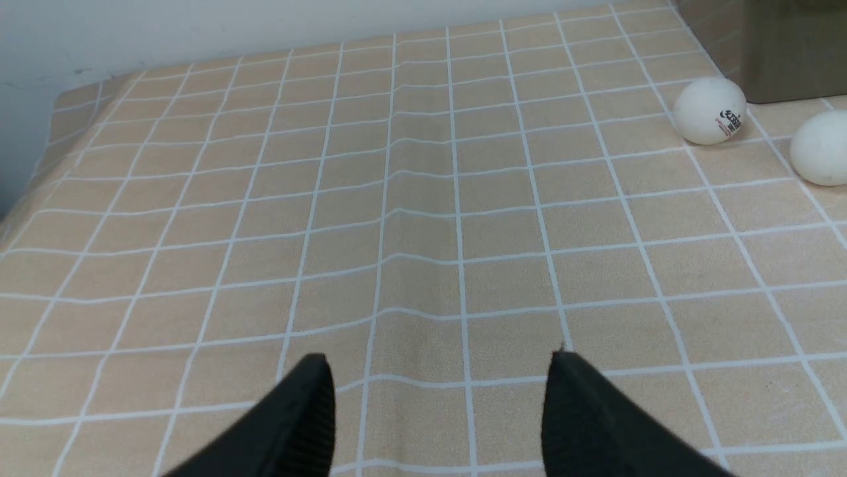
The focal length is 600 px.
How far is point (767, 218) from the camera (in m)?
0.322
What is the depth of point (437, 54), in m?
0.513
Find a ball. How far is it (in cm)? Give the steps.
Pixel: (710, 108)
Opposite edges: (709, 77), (709, 144)
Apparent span = 144 − 77 = 67 px
Actual span ≈ 3.9 cm
Depth = focal length × actual span / apparent span = 600 × 3.9 / 67 = 34.9 cm
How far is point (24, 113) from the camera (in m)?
0.621
